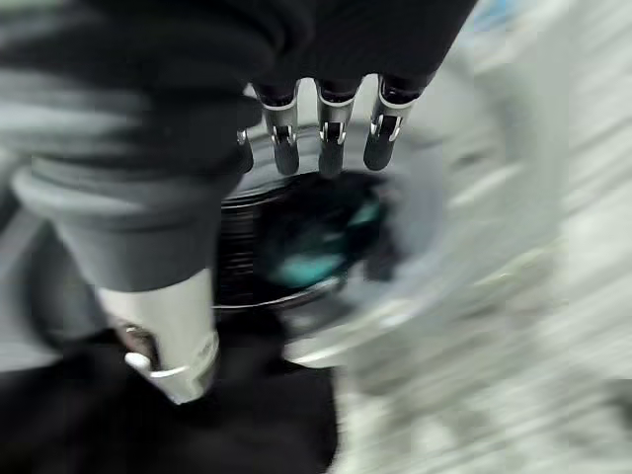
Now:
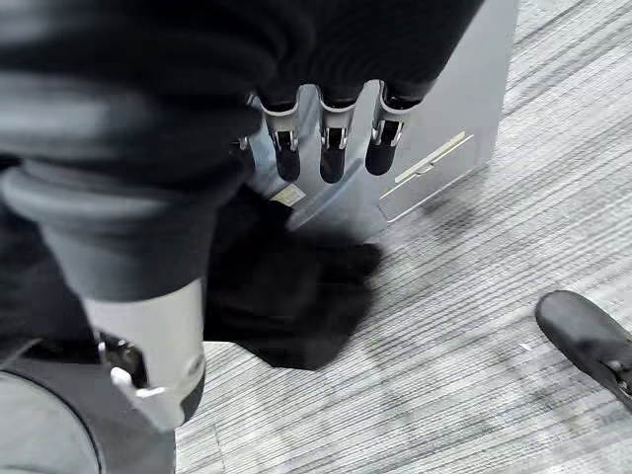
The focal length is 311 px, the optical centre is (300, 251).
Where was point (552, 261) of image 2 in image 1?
out of view
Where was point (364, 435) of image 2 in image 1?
out of view
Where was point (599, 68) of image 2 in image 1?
out of view
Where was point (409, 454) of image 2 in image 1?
out of view
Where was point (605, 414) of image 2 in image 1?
out of view
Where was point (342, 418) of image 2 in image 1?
out of view
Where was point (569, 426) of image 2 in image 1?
out of view
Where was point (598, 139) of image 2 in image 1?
out of view
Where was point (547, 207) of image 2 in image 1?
out of view
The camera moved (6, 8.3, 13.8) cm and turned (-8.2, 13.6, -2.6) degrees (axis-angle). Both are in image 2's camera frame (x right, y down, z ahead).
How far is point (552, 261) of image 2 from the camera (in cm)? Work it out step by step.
Match in image 1: out of view, so can't triangulate
Depth: about 44.0 cm
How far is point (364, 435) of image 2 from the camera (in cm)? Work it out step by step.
Match in image 1: out of view, so can't triangulate
Depth: about 49.7 cm
